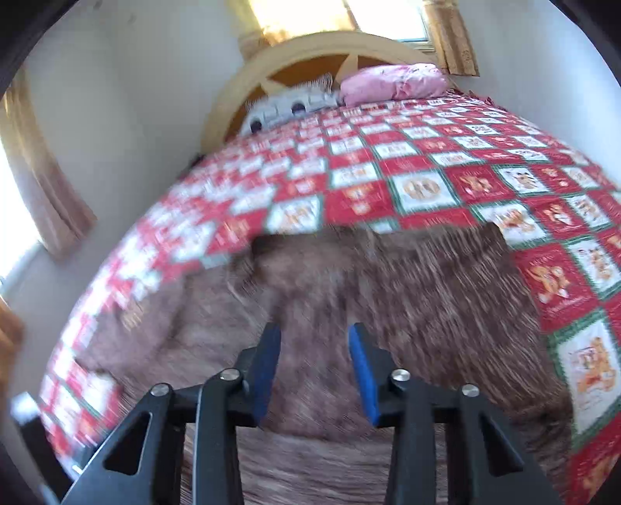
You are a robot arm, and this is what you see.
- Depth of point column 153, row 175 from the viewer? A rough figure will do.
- 156 cm
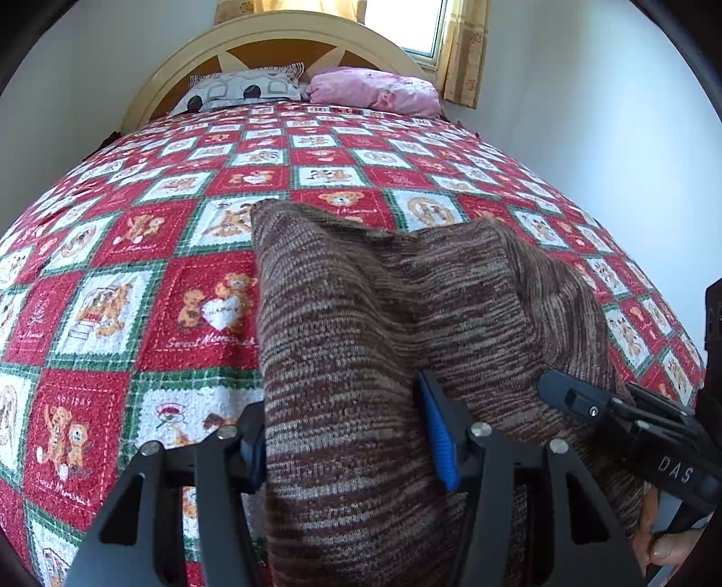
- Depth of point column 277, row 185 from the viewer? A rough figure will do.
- 27 cm
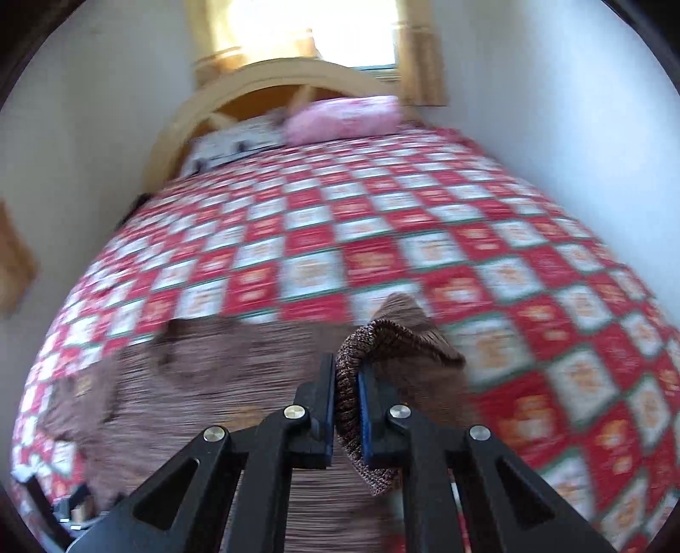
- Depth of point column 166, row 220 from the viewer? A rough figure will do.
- 71 cm
